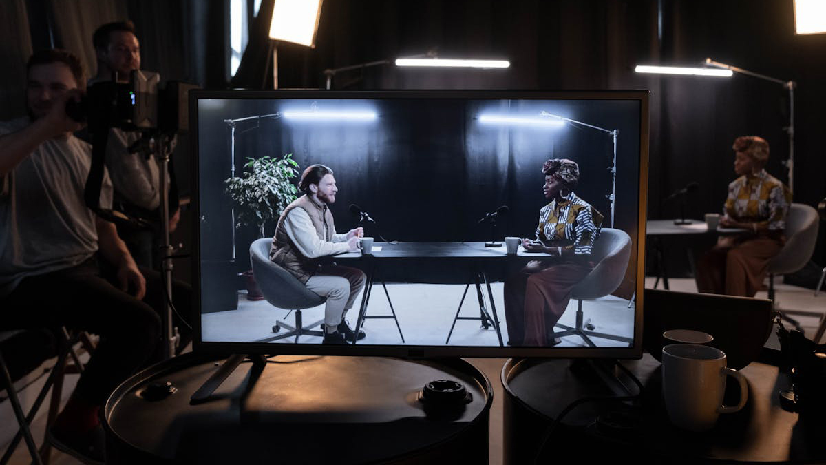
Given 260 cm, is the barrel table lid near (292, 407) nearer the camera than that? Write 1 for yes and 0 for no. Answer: 1
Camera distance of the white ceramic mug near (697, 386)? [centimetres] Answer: 113.5 cm.
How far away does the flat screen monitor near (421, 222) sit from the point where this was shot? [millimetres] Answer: 1249 mm.
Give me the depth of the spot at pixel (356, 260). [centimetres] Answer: 125.4 cm.
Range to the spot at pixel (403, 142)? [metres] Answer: 1.247 m.
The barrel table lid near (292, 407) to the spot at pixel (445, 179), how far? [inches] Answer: 15.8 in.
